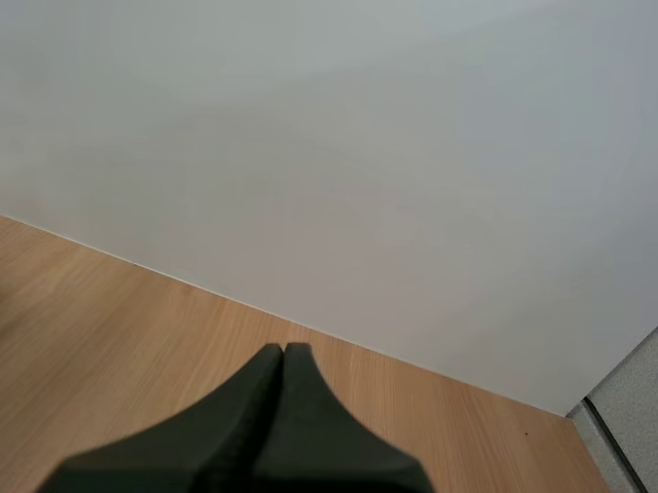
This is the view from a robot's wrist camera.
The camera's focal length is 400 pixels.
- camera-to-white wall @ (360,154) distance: 402 mm.
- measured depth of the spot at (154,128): 401 mm.
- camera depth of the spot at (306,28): 351 mm.
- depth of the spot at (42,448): 286 mm.
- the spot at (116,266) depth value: 467 mm.
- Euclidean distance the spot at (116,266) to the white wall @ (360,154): 312 mm.
